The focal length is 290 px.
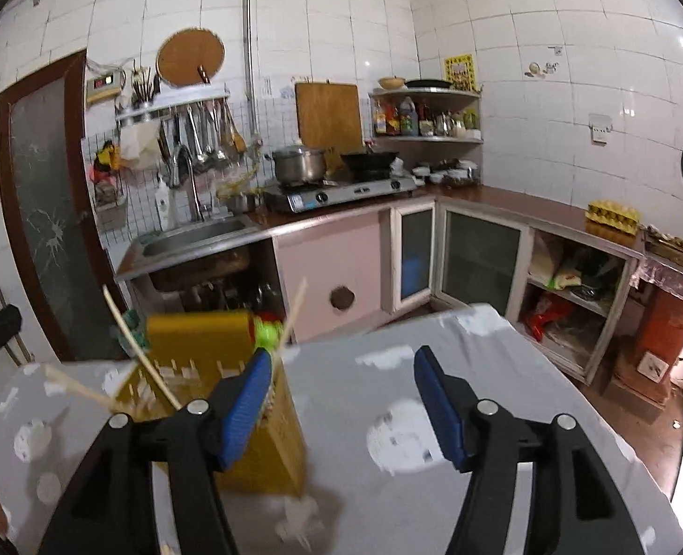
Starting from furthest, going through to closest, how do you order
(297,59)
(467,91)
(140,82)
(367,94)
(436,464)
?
(367,94), (467,91), (297,59), (140,82), (436,464)

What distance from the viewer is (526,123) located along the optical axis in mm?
1288

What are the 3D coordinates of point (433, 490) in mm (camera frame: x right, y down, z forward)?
(87, 202, 208)

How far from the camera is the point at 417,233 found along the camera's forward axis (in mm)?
1455

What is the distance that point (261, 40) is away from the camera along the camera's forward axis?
1.153m

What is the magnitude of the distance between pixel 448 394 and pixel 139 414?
0.839ft

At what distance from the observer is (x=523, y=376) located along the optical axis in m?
0.316

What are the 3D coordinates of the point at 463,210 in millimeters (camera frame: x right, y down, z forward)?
(605, -332, 1310)

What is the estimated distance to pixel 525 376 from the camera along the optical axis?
31.4 centimetres

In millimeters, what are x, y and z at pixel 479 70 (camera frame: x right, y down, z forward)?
(908, -1357, 1372)

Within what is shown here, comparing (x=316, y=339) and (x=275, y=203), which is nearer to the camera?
(x=275, y=203)

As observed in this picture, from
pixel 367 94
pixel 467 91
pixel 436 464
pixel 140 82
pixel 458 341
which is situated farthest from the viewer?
pixel 367 94

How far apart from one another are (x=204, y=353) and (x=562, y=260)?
5.041ft

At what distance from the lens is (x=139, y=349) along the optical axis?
0.729ft

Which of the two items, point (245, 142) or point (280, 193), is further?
point (245, 142)

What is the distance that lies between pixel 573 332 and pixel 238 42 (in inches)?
90.25

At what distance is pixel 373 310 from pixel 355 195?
63.9 cm

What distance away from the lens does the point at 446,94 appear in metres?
1.468

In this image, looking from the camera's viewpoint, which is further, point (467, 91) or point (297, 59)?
point (467, 91)

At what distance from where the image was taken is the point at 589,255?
108.6 centimetres

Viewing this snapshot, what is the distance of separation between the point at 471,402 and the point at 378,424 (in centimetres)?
25.1

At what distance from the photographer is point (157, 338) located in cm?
21.9

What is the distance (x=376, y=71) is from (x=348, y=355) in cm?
194.1
